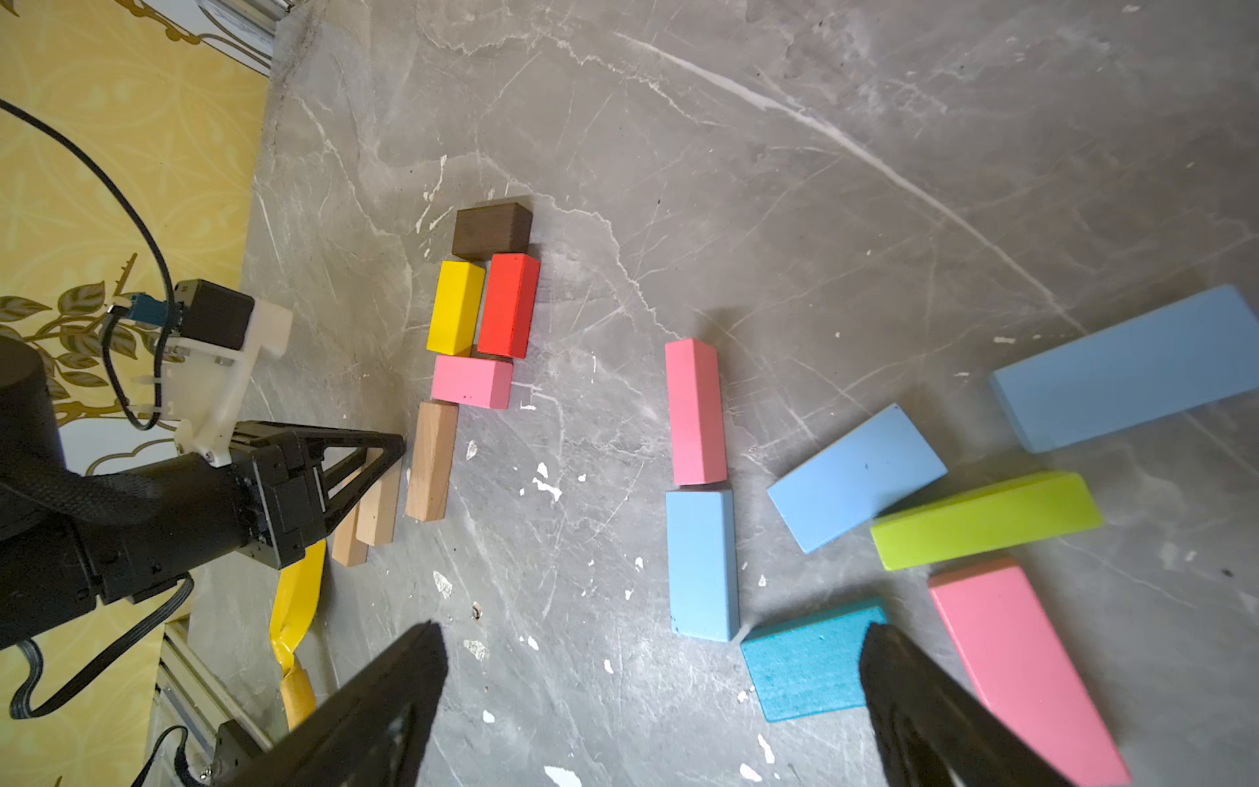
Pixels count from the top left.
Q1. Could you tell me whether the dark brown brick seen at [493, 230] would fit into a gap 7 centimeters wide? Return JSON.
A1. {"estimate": true}

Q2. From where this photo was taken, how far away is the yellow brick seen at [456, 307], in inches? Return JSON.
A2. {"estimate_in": 11.9}

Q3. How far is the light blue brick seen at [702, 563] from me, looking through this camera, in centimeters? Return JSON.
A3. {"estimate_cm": 19.9}

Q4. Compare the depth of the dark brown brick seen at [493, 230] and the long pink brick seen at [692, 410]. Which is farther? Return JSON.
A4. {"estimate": "dark brown brick"}

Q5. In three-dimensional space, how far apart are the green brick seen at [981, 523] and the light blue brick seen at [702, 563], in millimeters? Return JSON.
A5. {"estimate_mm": 104}

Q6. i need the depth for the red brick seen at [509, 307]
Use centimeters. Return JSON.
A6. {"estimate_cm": 27.6}

